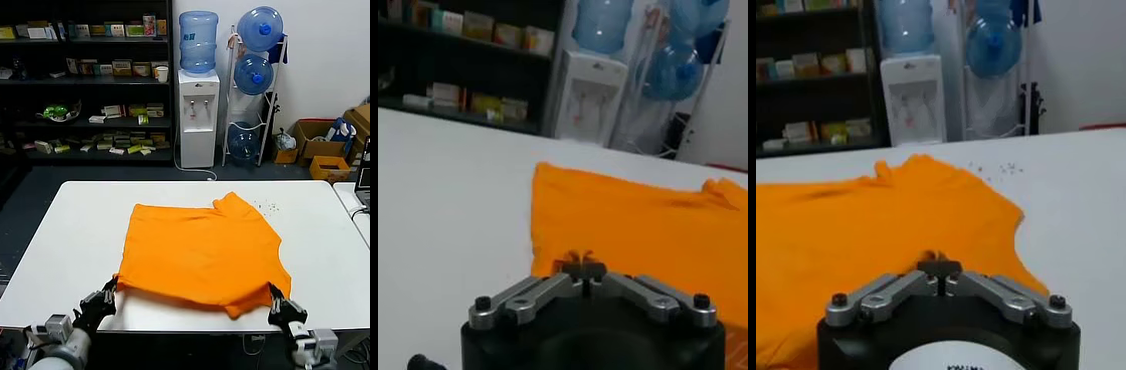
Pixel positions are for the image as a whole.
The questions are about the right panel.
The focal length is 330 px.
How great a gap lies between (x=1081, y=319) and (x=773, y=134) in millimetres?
2186

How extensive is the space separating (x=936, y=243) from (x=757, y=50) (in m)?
2.021

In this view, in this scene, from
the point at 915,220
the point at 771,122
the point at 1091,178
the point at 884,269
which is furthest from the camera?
the point at 771,122

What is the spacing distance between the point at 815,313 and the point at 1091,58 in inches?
82.80

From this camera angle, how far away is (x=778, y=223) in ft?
1.549

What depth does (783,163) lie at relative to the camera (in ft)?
2.313

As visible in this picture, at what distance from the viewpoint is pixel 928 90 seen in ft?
5.398

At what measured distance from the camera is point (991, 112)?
2.077 m

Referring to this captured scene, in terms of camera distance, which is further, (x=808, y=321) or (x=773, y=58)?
(x=773, y=58)

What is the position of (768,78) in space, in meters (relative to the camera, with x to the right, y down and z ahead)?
(-1.005, -0.623, 1.853)

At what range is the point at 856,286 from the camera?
34.5 centimetres

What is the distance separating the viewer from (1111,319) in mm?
292

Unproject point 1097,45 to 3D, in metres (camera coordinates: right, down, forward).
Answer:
(0.890, -0.795, 1.926)

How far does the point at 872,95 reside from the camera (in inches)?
67.37

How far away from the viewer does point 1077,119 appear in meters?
2.108

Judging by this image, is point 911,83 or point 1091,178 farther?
point 911,83

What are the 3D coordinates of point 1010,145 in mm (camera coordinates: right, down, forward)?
(143, -82, 688)

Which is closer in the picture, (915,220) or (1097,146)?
(915,220)

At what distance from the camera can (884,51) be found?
5.596ft

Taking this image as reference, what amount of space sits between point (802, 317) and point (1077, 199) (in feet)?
1.250

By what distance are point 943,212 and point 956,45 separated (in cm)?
164.4

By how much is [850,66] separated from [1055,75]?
3.928 feet

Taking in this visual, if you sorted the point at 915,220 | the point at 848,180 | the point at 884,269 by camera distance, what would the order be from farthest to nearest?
1. the point at 848,180
2. the point at 915,220
3. the point at 884,269
